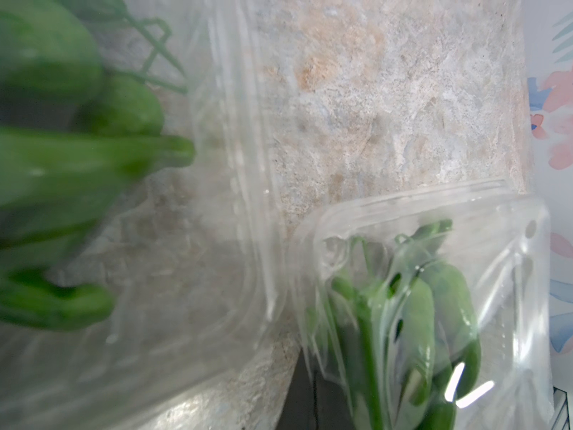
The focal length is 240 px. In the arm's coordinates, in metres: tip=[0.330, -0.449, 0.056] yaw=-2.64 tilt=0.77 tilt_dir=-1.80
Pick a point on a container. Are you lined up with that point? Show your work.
Container: pixel (182, 251)
Going straight down, the gripper lands at: (279, 328)
Error right in the image ≈ -0.045 m
Error up in the image ≈ 0.038 m
Image right, in the arm's axes = (cos(yaw), sin(yaw)) = (cos(-2.64), sin(-2.64)) = (-0.877, -0.481)
Image up, in the arm's axes = (-sin(yaw), cos(yaw)) = (0.481, -0.877)
Move = error right · image right + error up · image up = -0.045 · (-0.877, -0.481) + 0.038 · (0.481, -0.877) = (0.058, -0.012) m
New position = tip + move = (0.330, -0.449) + (0.058, -0.012) = (0.388, -0.461) m
Distance to move = √(0.058² + (-0.012)²) = 0.059 m
Lined up (within 0.02 m)? 0.059 ≥ 0.02, so no
